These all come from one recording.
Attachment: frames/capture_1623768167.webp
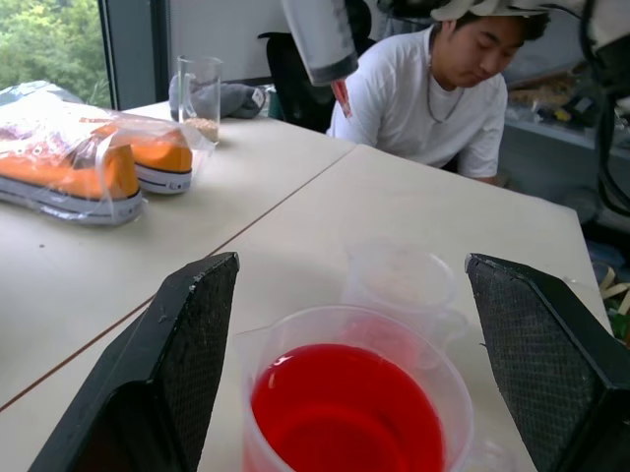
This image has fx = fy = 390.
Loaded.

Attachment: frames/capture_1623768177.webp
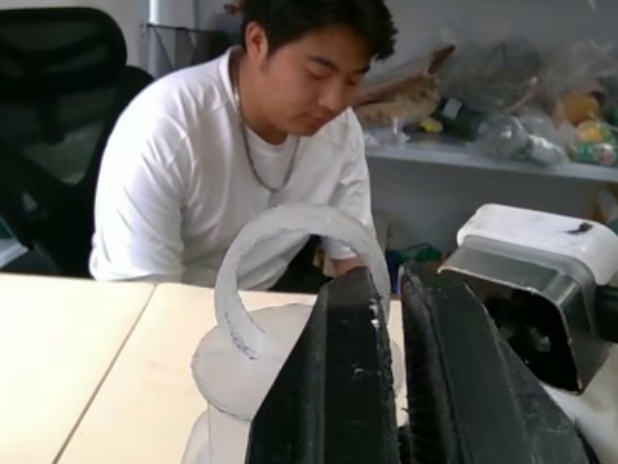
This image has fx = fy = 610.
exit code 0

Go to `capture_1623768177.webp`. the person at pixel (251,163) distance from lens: 0.919 m
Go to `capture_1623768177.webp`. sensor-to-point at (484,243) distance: 0.170 m
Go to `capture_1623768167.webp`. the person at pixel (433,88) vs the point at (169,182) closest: the point at (169,182)
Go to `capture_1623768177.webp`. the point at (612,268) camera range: 0.159 m
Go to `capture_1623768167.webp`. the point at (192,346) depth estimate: 0.069 m
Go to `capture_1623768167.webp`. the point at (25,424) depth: 0.220 m
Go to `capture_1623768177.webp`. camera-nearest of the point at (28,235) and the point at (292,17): the point at (292,17)
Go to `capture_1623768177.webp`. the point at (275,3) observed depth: 0.788 m
